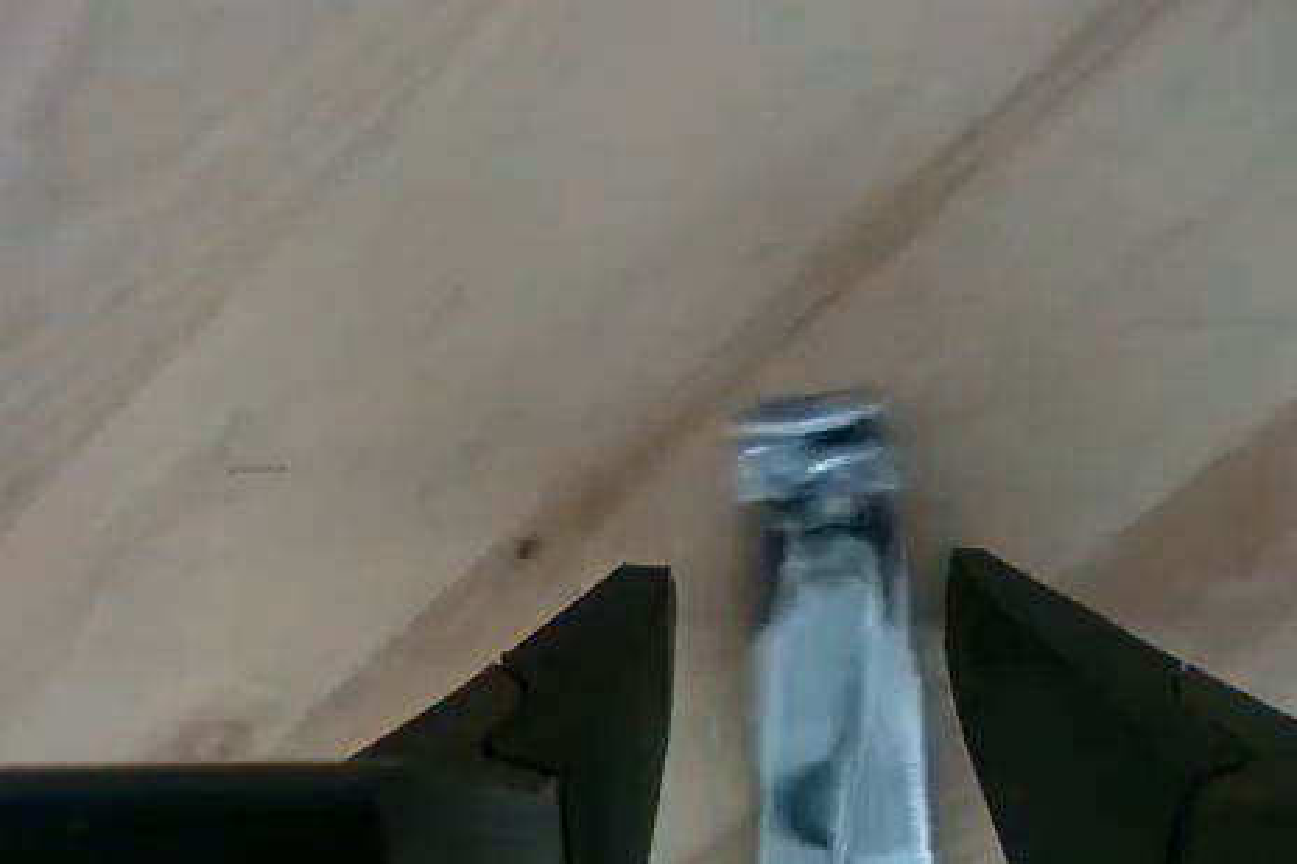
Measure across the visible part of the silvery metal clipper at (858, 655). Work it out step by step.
Actual span ≈ 2.0 cm
Edges: (754, 661), (916, 652)
Apparent span = √((916 - 754)² + (661 - 652)²) = 162 px
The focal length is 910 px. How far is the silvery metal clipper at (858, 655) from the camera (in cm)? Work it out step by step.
Depth = focal length · actual span / apparent span = 910 · 2.0 / 162 = 11.2 cm
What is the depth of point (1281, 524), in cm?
10.8
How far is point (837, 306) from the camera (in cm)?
11.0
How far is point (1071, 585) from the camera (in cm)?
11.3
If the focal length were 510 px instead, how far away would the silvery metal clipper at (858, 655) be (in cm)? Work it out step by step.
Depth = focal length · actual span / apparent span = 510 · 2.0 / 162 = 6.3 cm
